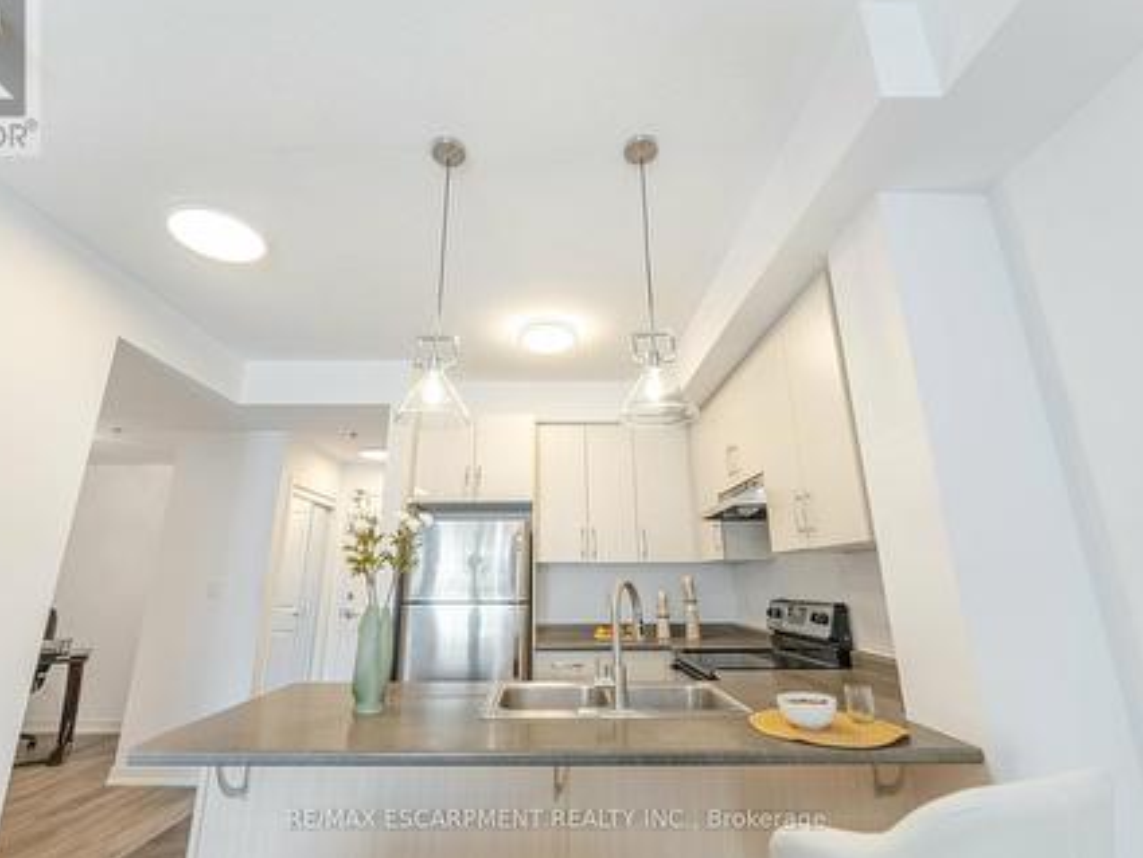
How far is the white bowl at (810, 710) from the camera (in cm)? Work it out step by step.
Edge pixels: (776, 706), (837, 706)
Physical size ≈ 14.7 cm
Size in pixels = 837 - 776 = 61 px
Focal length ≈ 540 px
Distance = focal length * physical size / size in pixels = 540 * 14.7 / 61 = 130.1 cm
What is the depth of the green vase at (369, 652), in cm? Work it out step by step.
Edge pixels: (379, 603), (366, 715)
Physical size ≈ 31.3 cm
Size in pixels = sqrt((379 - 366)^2 + (715 - 603)^2) = 113 px
Distance = focal length * physical size / size in pixels = 540 * 31.3 / 113 = 149.6 cm
